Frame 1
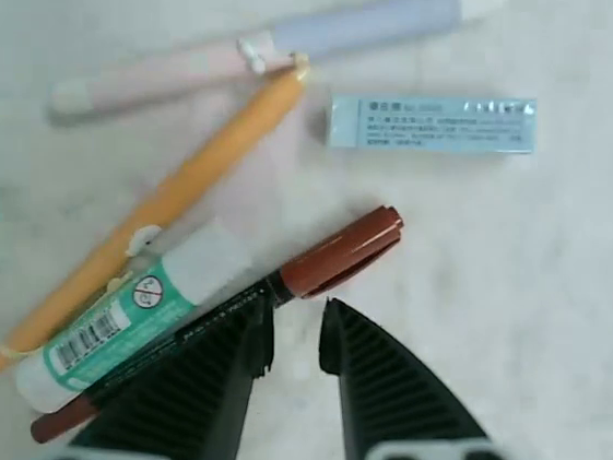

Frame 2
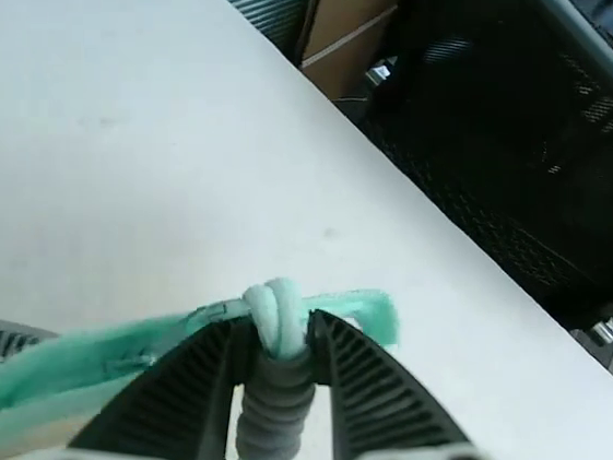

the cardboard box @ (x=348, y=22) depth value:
1.21 m
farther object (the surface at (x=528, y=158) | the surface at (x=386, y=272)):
The surface at (x=528, y=158)
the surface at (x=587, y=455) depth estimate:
0.42 m
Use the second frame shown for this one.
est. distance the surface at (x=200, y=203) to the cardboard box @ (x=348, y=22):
0.96 m
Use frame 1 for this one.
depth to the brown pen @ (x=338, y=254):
0.16 m
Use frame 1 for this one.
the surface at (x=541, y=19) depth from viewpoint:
0.16 m
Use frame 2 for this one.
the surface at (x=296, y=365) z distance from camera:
0.13 m
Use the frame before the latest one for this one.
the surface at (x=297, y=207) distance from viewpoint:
0.17 m
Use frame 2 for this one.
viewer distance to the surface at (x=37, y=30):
0.43 m
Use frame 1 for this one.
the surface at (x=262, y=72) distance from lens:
0.17 m
